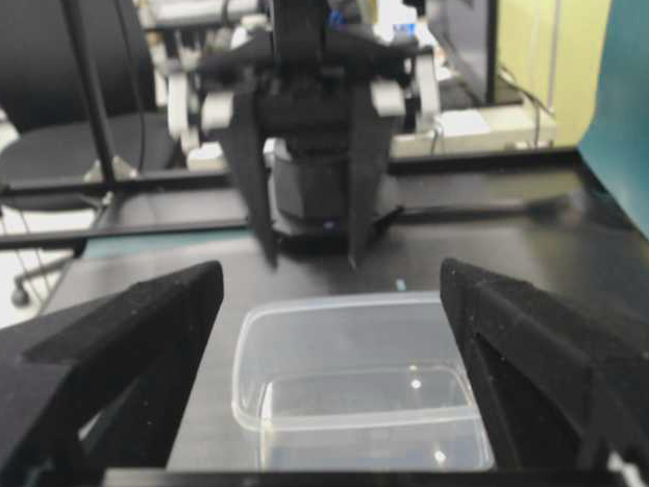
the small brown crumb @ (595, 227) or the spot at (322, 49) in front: Can't see any small brown crumb
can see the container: Yep
